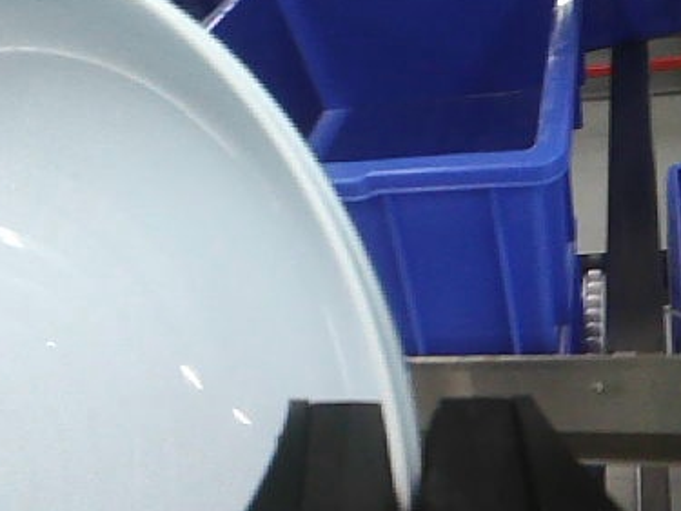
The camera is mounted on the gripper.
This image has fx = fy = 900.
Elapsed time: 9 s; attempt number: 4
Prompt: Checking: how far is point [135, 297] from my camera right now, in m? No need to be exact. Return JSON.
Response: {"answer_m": 0.16}

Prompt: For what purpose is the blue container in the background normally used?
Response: Storing or carrying items

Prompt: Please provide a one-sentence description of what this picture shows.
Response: A smooth, pale, round-edged object resembling a plate fills the left side of the view, with an open blue plastic bin resting on a metal surface behind it and dark gripper parts at the bottom.

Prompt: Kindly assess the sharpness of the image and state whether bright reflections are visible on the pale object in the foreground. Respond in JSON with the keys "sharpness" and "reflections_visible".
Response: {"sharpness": "somewhat soft", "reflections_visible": true}

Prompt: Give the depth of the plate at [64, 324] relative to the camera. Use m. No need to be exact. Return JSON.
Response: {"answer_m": 0.16}

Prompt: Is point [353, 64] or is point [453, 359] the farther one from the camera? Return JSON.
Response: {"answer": "point [353, 64]"}

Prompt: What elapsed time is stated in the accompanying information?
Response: The stated elapsed time is 9 seconds.

